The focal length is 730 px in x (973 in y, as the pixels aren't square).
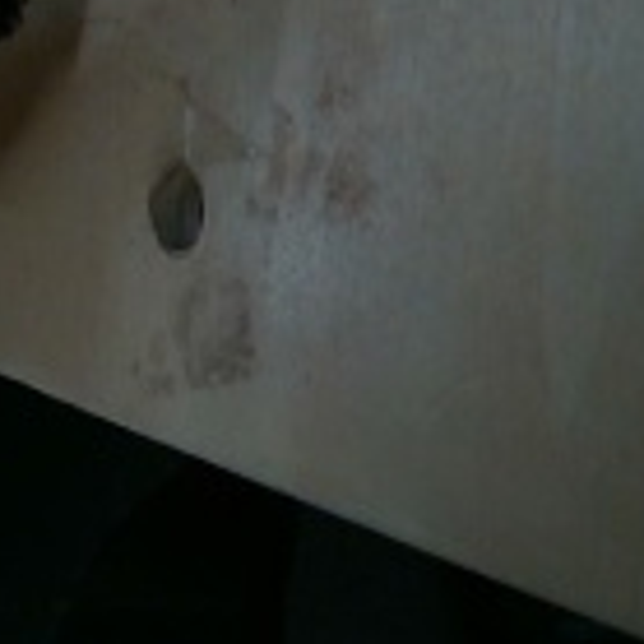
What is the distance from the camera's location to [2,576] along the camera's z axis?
26.3 cm

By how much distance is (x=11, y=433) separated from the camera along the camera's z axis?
0.855ft

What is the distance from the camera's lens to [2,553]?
26.4 cm

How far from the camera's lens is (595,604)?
0.072m
